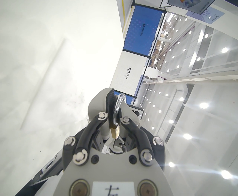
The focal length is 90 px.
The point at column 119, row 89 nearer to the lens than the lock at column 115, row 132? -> No
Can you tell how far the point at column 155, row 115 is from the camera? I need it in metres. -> Looks like 6.436 m.
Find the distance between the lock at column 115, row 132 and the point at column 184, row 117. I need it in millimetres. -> The distance is about 5591 mm.
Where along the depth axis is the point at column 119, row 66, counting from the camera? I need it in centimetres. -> 319.8 cm or so.
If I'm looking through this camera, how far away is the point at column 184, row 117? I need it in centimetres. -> Around 438.2 cm.
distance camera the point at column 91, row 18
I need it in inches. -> 8.5 in from the camera.
